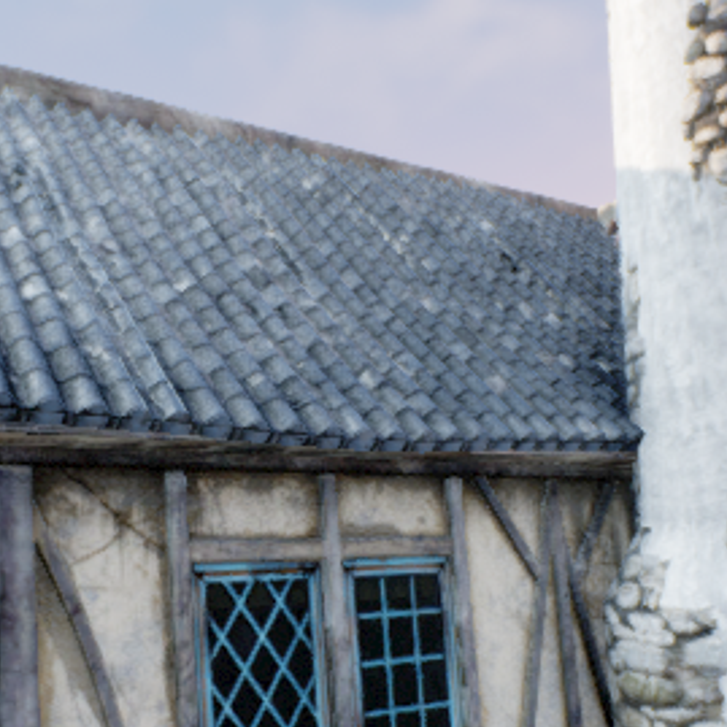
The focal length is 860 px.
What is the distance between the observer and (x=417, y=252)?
6.76 meters

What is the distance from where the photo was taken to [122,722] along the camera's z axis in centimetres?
345

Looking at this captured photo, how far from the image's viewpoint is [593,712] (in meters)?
5.22

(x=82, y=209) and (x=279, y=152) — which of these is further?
(x=279, y=152)

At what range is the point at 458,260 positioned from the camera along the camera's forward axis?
6.97 meters

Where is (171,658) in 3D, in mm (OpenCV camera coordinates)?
(-867, 1335, 3689)

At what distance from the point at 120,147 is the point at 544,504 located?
12.3ft

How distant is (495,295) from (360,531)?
105 inches

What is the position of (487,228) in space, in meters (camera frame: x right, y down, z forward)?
(0.98, -1.07, 7.87)

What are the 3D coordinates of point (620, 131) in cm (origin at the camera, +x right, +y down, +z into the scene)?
(149, -134, 591)

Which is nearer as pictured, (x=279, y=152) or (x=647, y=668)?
(x=647, y=668)

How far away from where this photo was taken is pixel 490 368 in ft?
18.0

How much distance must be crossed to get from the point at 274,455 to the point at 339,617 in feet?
2.90

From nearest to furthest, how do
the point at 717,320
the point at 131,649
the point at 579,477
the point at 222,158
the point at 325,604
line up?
the point at 131,649 → the point at 325,604 → the point at 717,320 → the point at 579,477 → the point at 222,158

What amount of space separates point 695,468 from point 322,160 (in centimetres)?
406

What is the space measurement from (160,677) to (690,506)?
3.04 metres

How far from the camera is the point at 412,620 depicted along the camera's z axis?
180 inches

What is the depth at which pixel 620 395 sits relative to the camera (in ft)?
19.4

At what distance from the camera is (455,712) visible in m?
4.59

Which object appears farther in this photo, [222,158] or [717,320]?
[222,158]

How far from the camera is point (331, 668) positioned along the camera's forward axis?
4.19 metres

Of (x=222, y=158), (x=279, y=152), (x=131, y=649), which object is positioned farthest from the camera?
(x=279, y=152)

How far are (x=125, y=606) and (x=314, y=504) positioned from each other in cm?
116
